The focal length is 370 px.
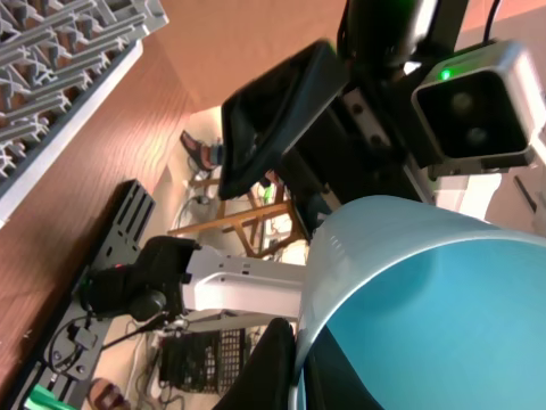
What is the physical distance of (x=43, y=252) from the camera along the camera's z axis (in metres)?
0.46

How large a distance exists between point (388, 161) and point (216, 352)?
178.9cm

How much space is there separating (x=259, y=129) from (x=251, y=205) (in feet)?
7.46

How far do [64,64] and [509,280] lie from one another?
60.0cm

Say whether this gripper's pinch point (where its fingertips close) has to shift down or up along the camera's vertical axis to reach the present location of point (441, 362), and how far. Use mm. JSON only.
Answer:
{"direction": "down", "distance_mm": 17}

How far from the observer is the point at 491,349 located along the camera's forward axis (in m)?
0.11

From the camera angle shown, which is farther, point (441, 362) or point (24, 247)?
point (24, 247)

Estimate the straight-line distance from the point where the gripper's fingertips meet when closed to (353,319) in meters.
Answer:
0.06

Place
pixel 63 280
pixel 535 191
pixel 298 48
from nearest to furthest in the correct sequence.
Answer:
pixel 63 280 < pixel 298 48 < pixel 535 191

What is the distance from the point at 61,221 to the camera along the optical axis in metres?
0.49

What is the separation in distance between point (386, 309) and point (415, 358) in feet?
0.08

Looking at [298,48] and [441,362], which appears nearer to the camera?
[441,362]

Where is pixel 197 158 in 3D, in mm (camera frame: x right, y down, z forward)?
(-506, -310, 2530)

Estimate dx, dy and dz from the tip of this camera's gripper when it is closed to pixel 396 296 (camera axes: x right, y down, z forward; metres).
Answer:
(0.045, 0.002, 0.049)

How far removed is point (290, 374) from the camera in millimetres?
75

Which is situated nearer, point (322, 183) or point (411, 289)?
point (411, 289)

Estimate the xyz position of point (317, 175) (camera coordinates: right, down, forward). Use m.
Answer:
(0.026, -0.016, 0.210)

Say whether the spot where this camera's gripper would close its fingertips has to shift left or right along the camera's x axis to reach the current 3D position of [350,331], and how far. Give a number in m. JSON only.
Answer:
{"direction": "right", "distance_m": 0.026}

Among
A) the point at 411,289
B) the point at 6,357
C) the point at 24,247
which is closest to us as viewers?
the point at 411,289

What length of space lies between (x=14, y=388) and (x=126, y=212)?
0.26 meters

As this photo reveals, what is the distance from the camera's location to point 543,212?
368.2 cm

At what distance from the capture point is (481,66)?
143 millimetres

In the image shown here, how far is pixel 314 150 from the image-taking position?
20.8cm

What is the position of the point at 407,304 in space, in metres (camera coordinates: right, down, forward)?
(0.052, 0.039, 0.140)

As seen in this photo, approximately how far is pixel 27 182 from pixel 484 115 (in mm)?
455

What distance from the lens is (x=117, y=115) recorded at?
25.09 inches

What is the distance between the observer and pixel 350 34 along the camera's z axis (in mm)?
229
